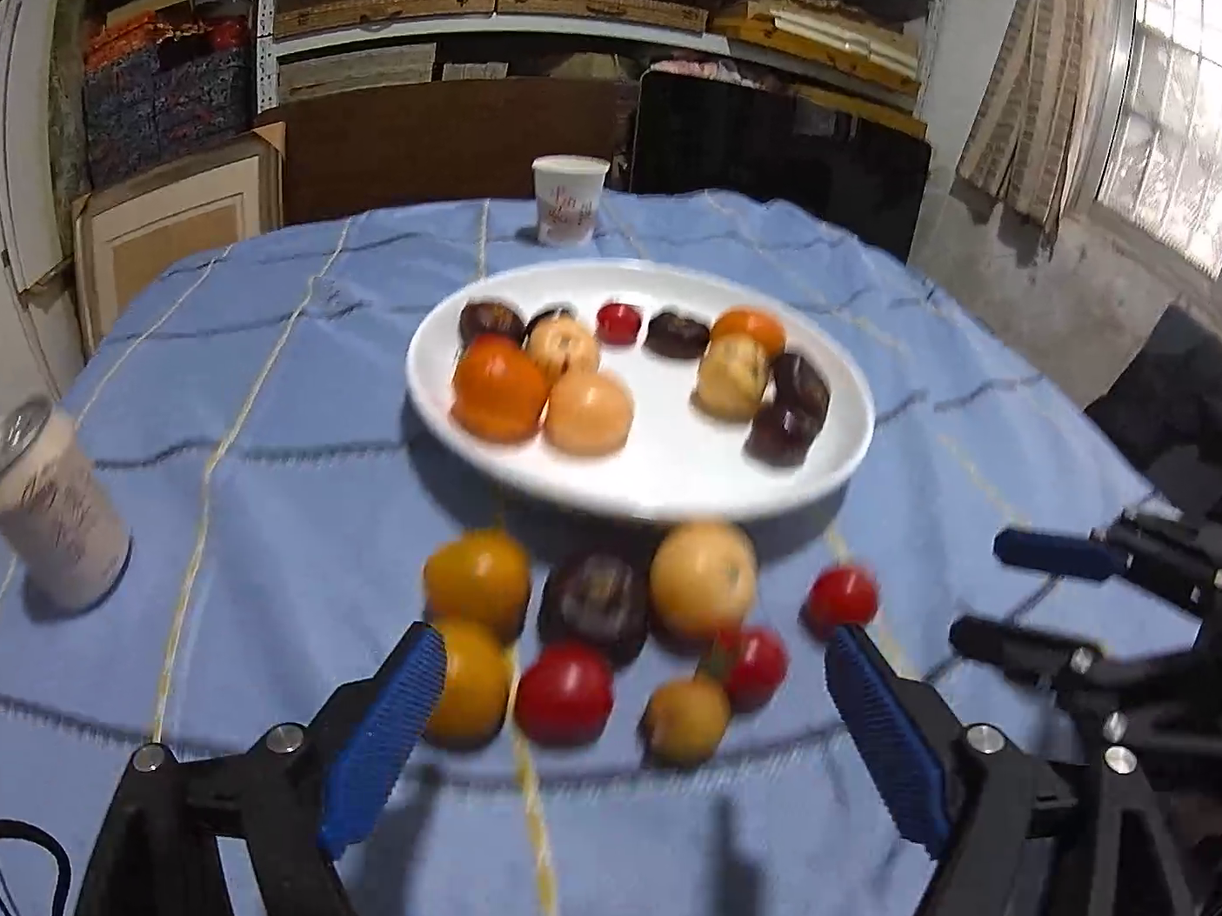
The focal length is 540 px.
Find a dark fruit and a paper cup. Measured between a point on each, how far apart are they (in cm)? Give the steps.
Dark fruit: at (596, 596), depth ≈ 18.6 cm
Paper cup: at (566, 179), depth ≈ 42.5 cm
Difference in the image plane ≈ 32.1 cm
Depth difference = 42.5 − 18.6 = 23.9 cm
Total distance = √(difference in the image plane² + depth difference²) = √(32.1² + 23.9²) = 40.0 cm
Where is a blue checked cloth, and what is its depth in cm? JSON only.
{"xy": [736, 902], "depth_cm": 12.9}
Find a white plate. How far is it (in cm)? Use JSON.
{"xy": [683, 466], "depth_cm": 26.1}
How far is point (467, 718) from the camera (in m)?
0.15
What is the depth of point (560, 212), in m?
0.45
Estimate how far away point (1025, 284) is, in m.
1.19
